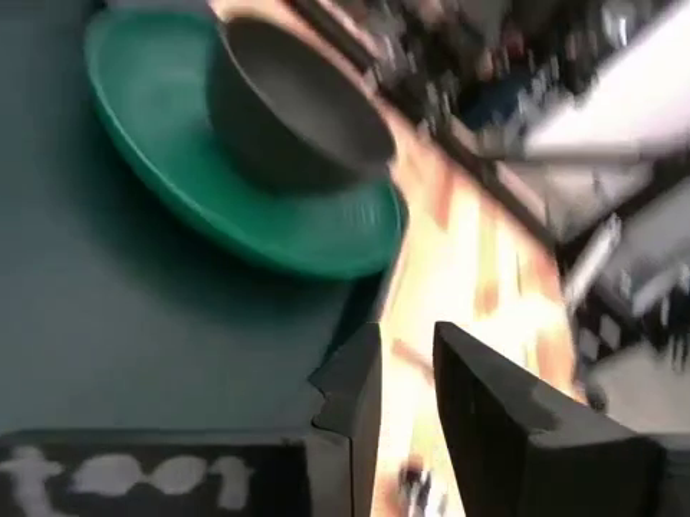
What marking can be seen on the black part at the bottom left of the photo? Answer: It has blurry, pale lettering on it, partly cut off by the edge of the photo.
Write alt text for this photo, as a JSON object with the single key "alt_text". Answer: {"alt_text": "Blurry gripper-camera view of a dark grey bowl on a green plate near the edge of a dark surface, with black gripper jaws in front."}
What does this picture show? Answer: A tilted, blurry view over a dark gripper shows a dark grey bowl sitting on a green plate on a dark surface, with a light orange area and clutter beyond.
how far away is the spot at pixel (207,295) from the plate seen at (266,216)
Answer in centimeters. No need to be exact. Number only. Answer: 10
